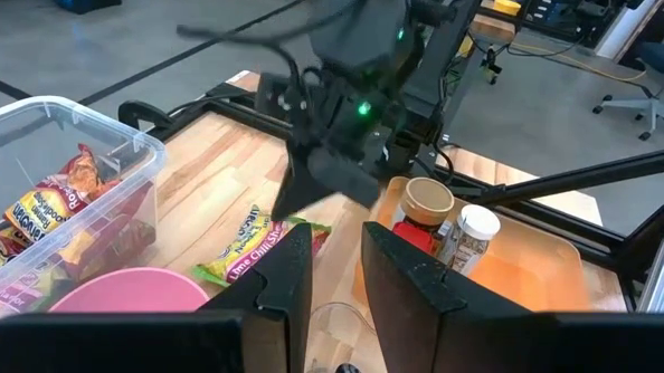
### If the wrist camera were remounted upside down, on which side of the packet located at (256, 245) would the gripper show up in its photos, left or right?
Left.

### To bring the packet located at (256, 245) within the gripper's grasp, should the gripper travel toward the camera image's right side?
No.

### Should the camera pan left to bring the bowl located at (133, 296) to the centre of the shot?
Yes.

